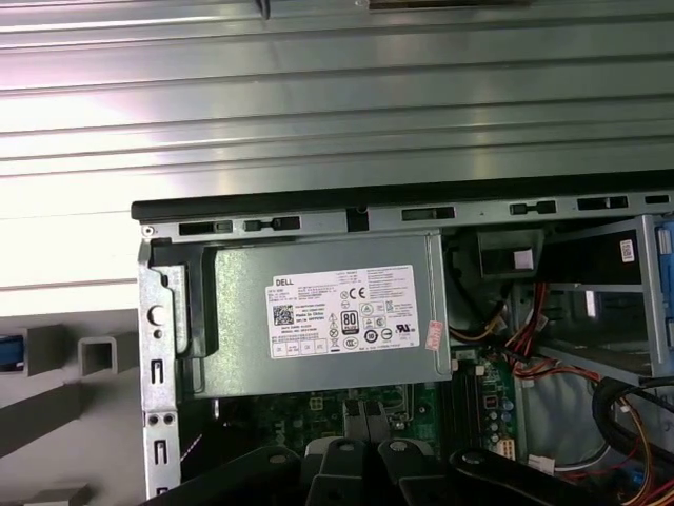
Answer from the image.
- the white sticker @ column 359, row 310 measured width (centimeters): 4
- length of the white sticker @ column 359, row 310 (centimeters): 8
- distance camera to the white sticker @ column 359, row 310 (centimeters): 22
